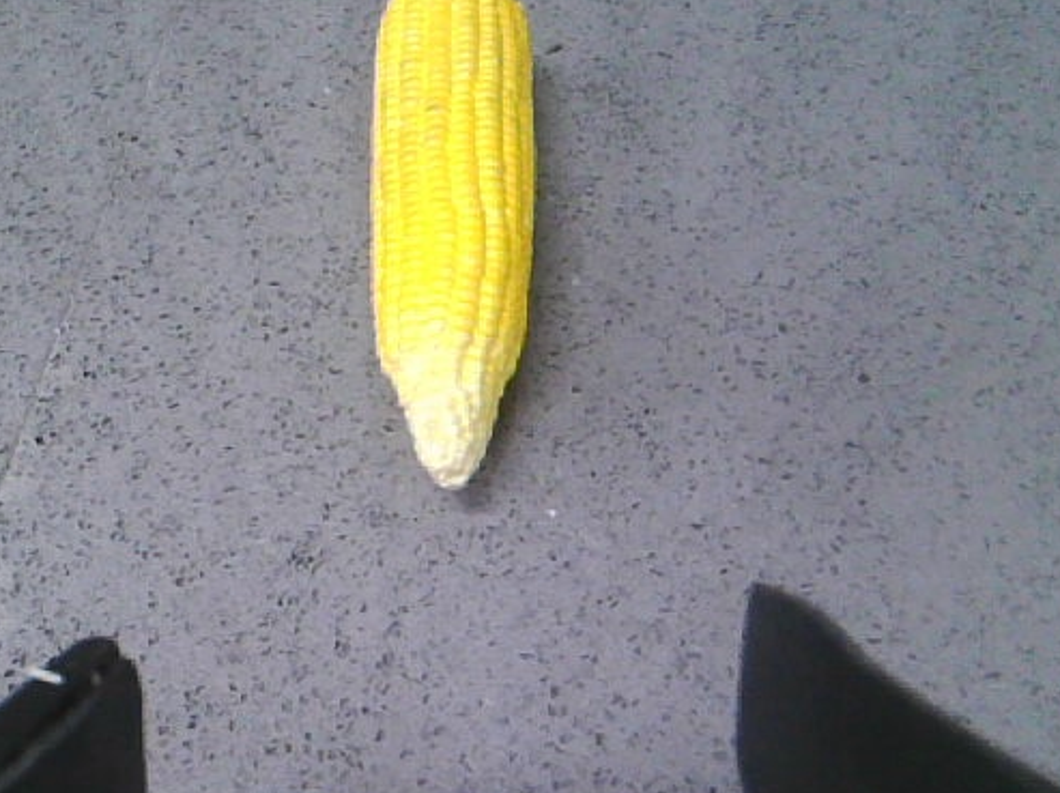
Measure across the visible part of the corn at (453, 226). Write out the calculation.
True size: about 4.4 cm
Edge pixels: (373, 226), (532, 226)
Size in the image = 532 - 373 = 159 px
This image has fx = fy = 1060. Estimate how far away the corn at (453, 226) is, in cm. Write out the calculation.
Depth = focal length * true size / size in the image = 1060 * 4.4 / 159 = 29.3 cm
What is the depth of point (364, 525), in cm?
28.1
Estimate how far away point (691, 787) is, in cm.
24.4
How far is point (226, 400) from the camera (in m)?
0.303
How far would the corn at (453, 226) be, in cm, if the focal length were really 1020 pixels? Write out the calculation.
Depth = focal length * true size / size in the image = 1020 * 4.4 / 159 = 28.2 cm
